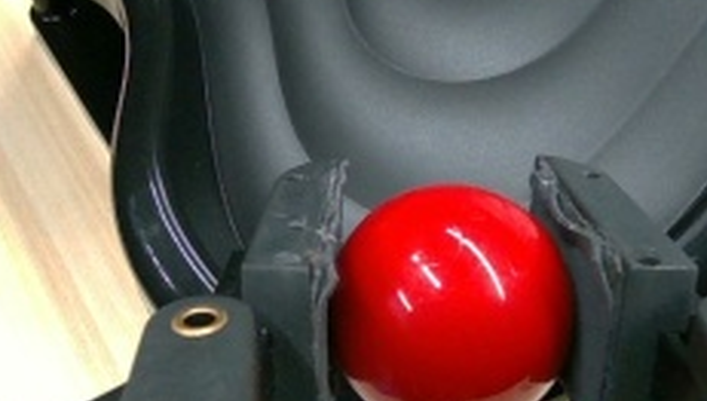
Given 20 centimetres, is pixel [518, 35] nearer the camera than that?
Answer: yes
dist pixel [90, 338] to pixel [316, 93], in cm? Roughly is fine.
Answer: Close to 12 centimetres.
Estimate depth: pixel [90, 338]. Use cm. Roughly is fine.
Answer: I'd estimate 23 centimetres.
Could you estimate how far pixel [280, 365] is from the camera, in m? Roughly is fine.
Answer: Close to 0.08 metres.
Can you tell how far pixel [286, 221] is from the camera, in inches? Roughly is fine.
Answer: Roughly 3 inches from the viewpoint.
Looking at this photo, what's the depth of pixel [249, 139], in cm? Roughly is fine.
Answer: Pixel [249, 139] sits about 16 centimetres away.
